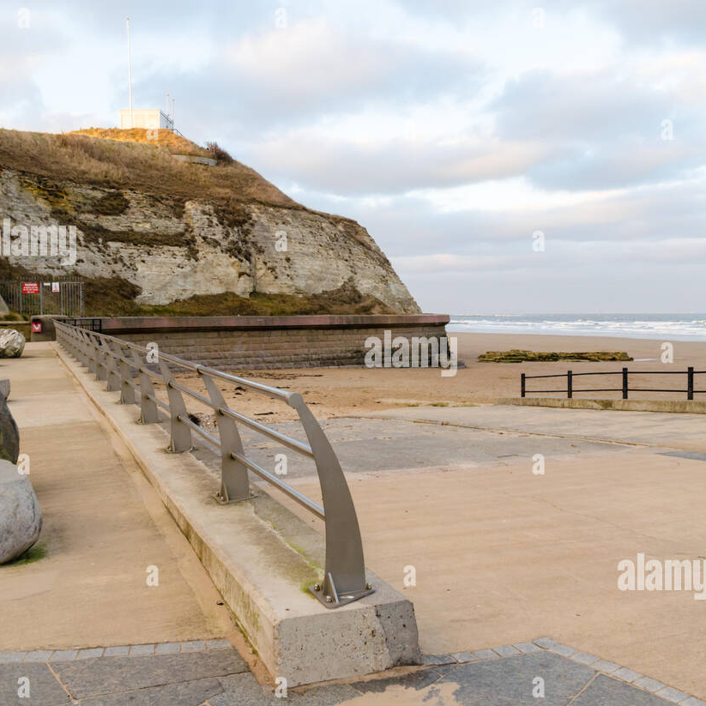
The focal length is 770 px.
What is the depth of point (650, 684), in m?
2.982
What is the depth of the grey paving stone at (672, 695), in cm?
289.5
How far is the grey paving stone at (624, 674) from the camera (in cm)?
307.0
